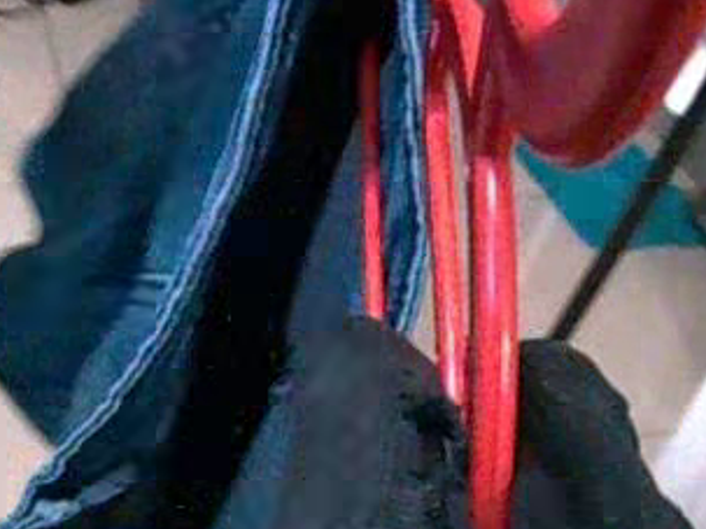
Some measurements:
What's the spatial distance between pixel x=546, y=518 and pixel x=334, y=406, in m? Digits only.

0.018

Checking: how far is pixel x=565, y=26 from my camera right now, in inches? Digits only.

2.5

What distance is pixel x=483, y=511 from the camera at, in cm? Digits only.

6.6

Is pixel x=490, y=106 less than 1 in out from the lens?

No

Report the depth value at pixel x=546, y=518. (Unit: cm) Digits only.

6.4

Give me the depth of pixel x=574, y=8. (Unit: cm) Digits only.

6.2

